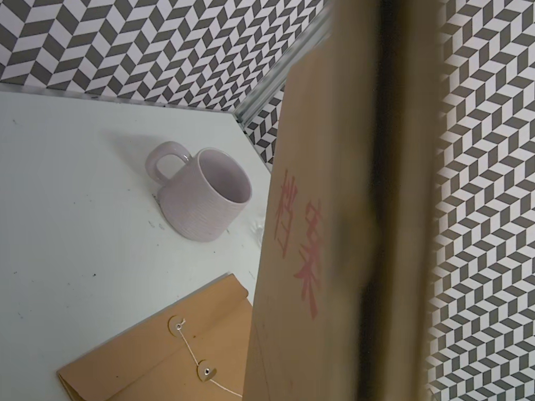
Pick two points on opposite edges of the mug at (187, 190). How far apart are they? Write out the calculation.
Physical span ≈ 11.8 cm
Edge pixels: (163, 215), (225, 153)
Apparent span = √((225 - 163)² + (215 - 153)²) = 88 px
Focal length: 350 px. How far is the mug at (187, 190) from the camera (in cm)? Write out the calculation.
Depth = focal length × physical span / apparent span = 350 × 11.8 / 88 = 46.9 cm
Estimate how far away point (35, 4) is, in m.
0.374
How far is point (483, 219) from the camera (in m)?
0.671
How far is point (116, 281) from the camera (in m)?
0.388
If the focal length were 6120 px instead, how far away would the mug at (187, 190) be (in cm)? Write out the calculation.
Depth = focal length × physical span / apparent span = 6120 × 11.8 / 88 = 820.6 cm
